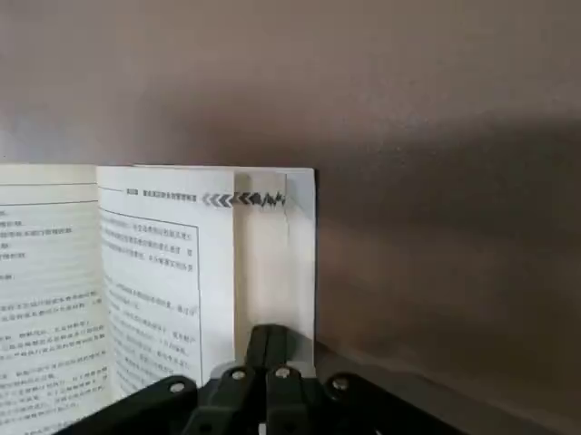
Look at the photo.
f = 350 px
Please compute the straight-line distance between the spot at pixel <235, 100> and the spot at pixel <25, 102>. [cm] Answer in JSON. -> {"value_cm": 42.3}
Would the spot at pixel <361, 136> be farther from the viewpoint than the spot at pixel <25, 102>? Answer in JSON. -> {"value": false}
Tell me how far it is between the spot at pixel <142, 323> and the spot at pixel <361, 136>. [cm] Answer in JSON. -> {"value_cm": 14.2}
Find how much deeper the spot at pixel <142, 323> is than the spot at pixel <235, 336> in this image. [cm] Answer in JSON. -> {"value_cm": 3.1}
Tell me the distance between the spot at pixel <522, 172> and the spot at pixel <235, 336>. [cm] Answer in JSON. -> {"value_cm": 11.8}
